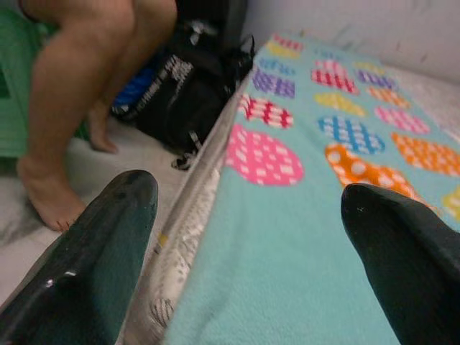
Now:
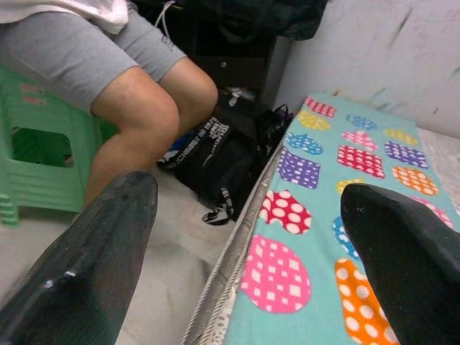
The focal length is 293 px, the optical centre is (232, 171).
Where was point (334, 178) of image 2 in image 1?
[311, 91]
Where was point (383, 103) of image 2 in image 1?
[348, 42]
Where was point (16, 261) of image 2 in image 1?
out of view
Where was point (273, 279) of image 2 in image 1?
[261, 160]
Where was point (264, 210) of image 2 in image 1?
[242, 108]
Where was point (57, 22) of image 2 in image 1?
out of view
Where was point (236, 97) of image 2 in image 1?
[197, 33]
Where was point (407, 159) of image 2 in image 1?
[378, 83]
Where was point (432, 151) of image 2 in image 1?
[399, 80]
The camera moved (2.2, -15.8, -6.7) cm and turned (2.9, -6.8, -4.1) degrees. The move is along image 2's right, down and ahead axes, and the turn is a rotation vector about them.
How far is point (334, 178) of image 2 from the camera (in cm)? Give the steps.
In image 1: (311, 91)
Lens distortion: small
Without the rotation = (311, 91) rotated by (-2.9, 6.8, 4.1) degrees = (354, 111)
Shift in y = 111 − 178 = -67 px
Pixels from centre = 111 − 171 = -60 px
Depth = (focal length × move down − pixels from centre × move ahead) ÷ shift = (293 × (-15.8) − (-60) × (-6.7)) ÷ (-67) = (-4629.4 − 402) ÷ (-67) = -5031.4 ÷ (-67) = 75.1 cm
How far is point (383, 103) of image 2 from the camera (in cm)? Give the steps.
In image 1: (348, 42)
Lens distortion: small
Without the rotation = (348, 42) rotated by (-2.9, 6.8, 4.1) degrees = (396, 63)
Shift in y = 63 − 103 = -40 px
Pixels from centre = 63 − 171 = -108 px
Depth = (focal length × move down − pixels from centre × move ahead) ÷ shift = (293 × (-15.8) − (-108) × (-6.7)) ÷ (-40) = (-4629.4 − 723.6) ÷ (-40) = -5353 ÷ (-40) = 133.8 cm
